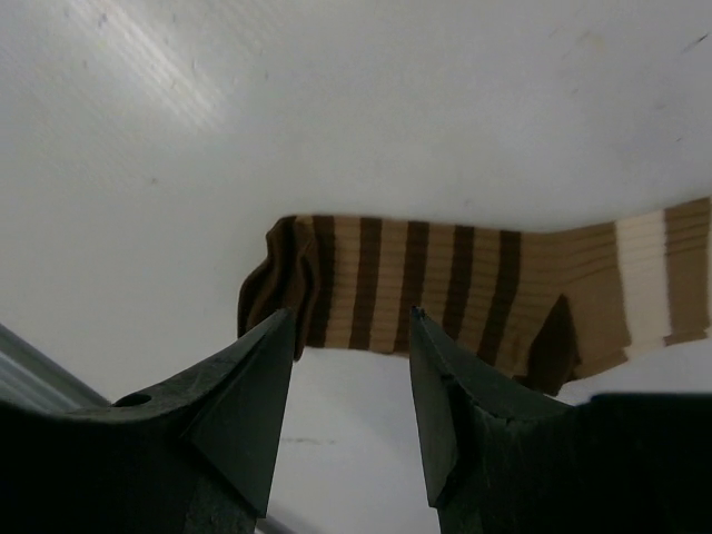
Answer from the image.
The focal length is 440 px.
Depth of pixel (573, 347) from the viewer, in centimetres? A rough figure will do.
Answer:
23 cm
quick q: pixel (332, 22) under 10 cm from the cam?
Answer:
no
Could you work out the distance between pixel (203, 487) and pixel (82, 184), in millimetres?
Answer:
213 mm
